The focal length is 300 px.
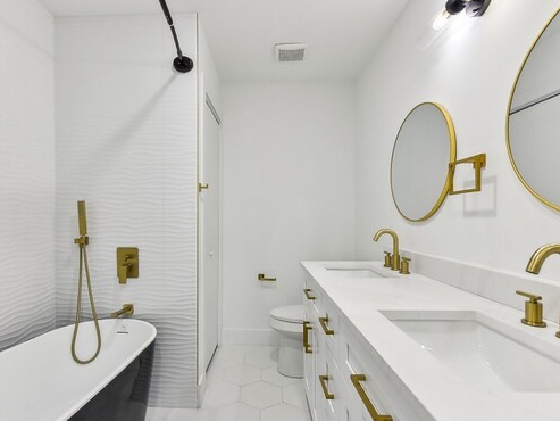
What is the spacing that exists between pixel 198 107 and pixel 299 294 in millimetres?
1762

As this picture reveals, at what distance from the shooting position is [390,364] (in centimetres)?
60

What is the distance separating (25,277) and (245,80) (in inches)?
85.7

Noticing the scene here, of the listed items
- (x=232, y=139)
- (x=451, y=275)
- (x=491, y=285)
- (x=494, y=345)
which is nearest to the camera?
(x=494, y=345)

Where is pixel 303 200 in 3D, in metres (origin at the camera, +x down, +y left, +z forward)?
(-0.08, -0.20, 2.71)

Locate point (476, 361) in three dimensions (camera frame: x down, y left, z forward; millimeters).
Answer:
(432, -555, 903)

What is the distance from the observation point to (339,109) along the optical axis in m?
2.74

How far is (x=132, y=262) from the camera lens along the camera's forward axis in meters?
1.73

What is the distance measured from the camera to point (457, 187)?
1.42m

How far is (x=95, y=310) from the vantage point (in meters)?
1.72

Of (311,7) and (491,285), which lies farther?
(311,7)

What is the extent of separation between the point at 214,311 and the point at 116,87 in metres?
1.73

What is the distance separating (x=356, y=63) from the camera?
2472 millimetres

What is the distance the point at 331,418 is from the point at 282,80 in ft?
8.11

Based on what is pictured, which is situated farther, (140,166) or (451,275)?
(140,166)

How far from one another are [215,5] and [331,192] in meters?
1.62

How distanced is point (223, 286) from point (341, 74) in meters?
2.07

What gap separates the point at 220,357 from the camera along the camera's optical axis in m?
2.36

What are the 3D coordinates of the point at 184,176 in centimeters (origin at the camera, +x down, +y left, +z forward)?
(-20, 58, 177)

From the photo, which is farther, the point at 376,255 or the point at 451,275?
the point at 376,255

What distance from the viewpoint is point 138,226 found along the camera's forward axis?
5.77 ft

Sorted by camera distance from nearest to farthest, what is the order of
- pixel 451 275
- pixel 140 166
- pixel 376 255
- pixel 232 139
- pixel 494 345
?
1. pixel 494 345
2. pixel 451 275
3. pixel 140 166
4. pixel 376 255
5. pixel 232 139

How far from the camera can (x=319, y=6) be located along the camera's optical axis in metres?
1.82
